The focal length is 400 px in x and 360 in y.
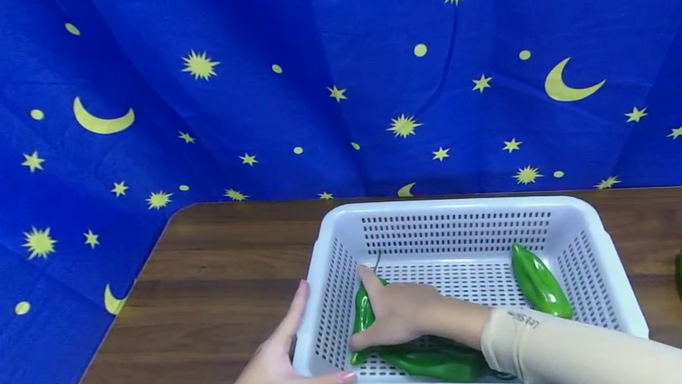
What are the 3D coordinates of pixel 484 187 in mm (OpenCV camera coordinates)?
(239, -8, 650)

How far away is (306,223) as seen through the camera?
704mm

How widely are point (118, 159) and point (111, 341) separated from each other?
29.1cm

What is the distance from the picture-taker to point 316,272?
1.587 feet

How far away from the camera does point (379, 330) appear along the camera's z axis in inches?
16.91

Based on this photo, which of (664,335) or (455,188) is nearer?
(664,335)

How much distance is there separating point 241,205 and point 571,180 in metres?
0.56

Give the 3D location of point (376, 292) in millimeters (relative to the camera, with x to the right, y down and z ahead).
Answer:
(42, 132, 467)

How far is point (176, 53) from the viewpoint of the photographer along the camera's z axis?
510mm

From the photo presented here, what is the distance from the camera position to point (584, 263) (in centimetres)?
45.3

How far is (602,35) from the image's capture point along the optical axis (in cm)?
43.1

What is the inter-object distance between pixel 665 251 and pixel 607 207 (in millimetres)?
110

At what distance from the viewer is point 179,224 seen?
29.58 inches

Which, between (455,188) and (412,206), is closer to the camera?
(412,206)

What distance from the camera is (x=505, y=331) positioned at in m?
0.33

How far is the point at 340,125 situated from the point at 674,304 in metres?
0.51

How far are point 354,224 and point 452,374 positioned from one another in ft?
0.78

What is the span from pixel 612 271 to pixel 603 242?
41 mm

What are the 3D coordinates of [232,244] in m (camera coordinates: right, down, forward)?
(-0.176, 0.098, 0.689)

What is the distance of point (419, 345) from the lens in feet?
1.60
